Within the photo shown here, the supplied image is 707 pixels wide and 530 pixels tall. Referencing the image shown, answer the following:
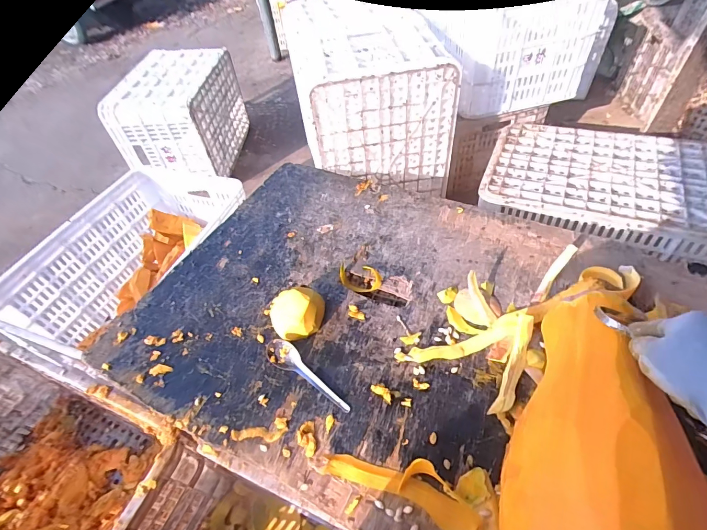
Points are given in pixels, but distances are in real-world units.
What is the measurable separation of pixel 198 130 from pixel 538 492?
4.376 feet

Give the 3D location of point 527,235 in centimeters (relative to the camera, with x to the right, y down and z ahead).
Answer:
(33.2, -5.5, 70.1)

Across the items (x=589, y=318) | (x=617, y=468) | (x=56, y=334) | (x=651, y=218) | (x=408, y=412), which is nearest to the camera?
(x=617, y=468)

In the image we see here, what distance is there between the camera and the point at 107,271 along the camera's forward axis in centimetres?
99.2

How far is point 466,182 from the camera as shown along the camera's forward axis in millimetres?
1234

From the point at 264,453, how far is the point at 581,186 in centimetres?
80.4

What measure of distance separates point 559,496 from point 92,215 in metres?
1.067

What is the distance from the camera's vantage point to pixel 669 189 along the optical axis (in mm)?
755

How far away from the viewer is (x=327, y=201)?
83.6cm

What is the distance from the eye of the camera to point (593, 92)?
154.3 cm

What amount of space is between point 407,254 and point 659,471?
1.554 feet

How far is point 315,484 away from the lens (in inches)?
18.42

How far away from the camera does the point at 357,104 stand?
82.4cm

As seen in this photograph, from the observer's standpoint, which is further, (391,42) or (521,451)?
(391,42)

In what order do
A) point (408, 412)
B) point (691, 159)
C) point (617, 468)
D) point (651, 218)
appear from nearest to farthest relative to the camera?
point (617, 468) < point (408, 412) < point (651, 218) < point (691, 159)

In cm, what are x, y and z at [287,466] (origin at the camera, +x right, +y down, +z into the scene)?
(-8.7, 26.7, 48.7)

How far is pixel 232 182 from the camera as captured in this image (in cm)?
95.3

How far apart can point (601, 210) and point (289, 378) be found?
682 mm

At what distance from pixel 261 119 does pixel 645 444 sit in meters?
1.859

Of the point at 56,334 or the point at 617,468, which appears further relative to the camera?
the point at 56,334

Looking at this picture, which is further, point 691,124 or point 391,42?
point 691,124

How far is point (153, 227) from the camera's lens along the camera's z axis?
107.7 cm

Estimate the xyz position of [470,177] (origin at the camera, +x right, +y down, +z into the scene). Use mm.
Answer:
(390, -290, 1224)
